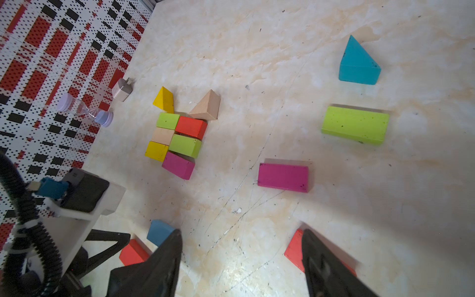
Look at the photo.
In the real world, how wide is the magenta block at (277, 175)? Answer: approximately 3 cm
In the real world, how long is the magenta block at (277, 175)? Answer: approximately 6 cm
